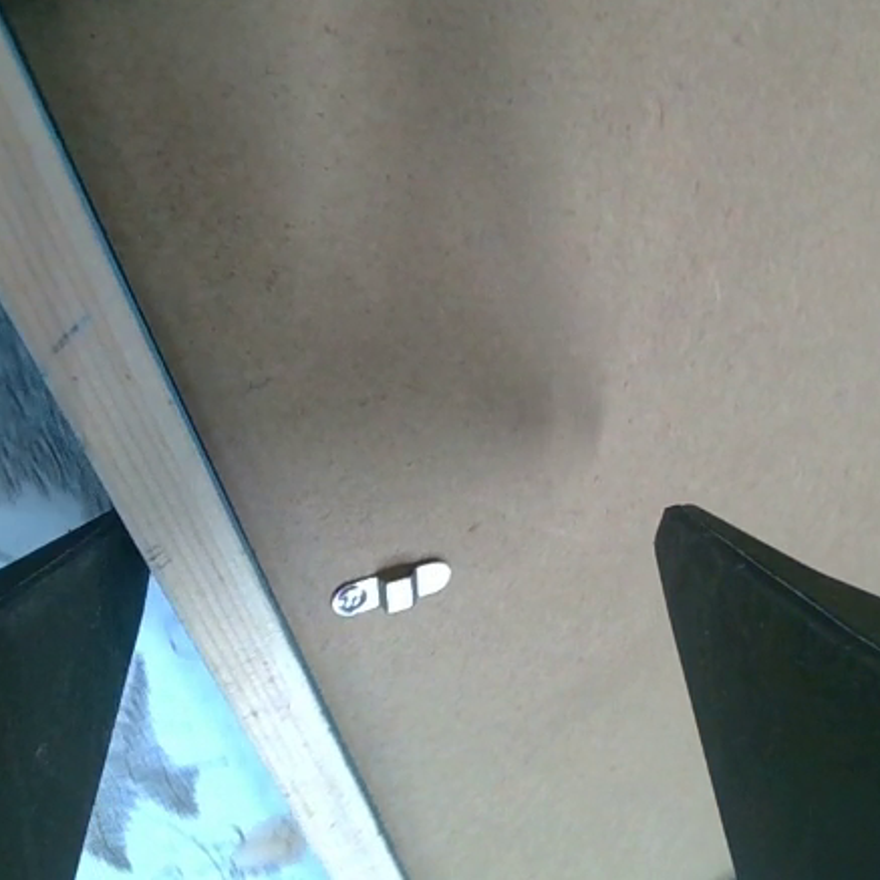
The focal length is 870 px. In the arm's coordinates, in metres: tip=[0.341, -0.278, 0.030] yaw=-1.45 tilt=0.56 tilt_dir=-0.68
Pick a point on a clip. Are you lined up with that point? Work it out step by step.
Clip: pixel (391, 593)
Going straight down, the gripper lands at: (390, 488)
Gap right in the picture ≈ 0.000 m
Gap up in the picture ≈ -0.024 m
Picture right, in the arm's axes = (cos(yaw), sin(yaw)) = (cos(-1.45), sin(-1.45)) = (0.121, -0.993)
Picture up, in the arm's axes = (-sin(yaw), cos(yaw)) = (0.993, 0.121)
Move = gap right · picture right + gap up · picture up = 0.000 · (0.121, -0.993) + (-0.024) · (0.993, 0.121) = (-0.024, -0.003) m
New position = tip + move = (0.341, -0.278) + (-0.024, -0.003) = (0.317, -0.281) m
Distance to move = √((-0.024)² + (-0.003)²) = 0.024 m
Lined up (within 0.02 m)? 0.024 ≥ 0.02, so no
